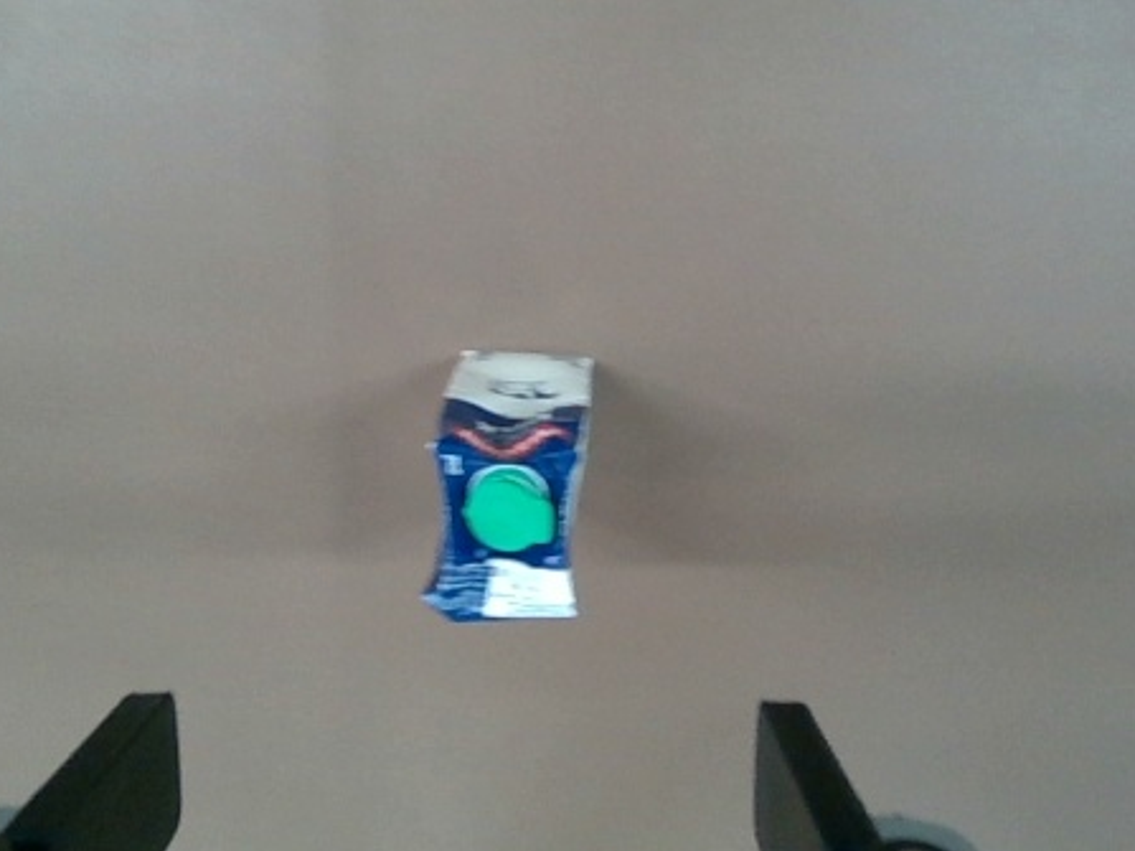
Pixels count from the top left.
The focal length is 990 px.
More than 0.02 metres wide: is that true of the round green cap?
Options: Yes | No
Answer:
Yes
